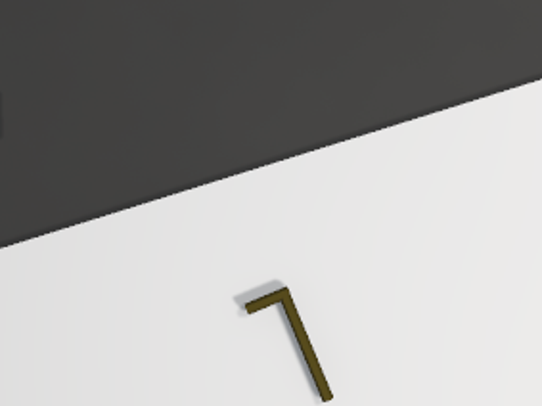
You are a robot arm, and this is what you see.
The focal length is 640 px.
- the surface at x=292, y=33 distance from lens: 25 centimetres
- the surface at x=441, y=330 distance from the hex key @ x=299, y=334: 5 centimetres
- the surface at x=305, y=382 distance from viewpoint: 23 centimetres
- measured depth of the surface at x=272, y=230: 24 centimetres
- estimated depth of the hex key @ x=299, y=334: 23 centimetres
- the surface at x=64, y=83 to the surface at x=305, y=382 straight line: 15 centimetres
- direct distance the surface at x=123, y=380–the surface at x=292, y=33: 15 centimetres
